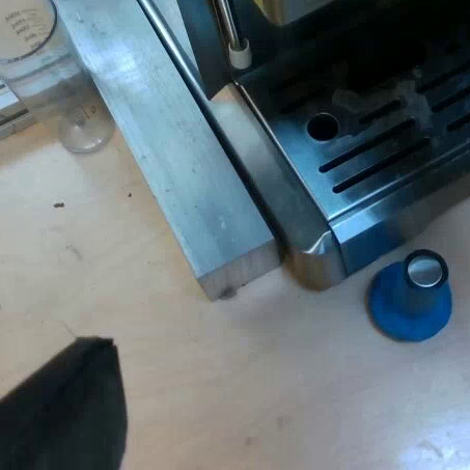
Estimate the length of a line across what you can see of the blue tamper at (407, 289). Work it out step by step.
Physical size: about 5.0 cm
Edge pixels: (393, 263), (432, 336)
Size in the image = sqrt((432 - 393)^2 + (336 - 263)^2) = 83 px
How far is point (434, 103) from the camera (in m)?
0.382
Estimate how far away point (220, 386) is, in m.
0.383
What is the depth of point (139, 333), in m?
0.398
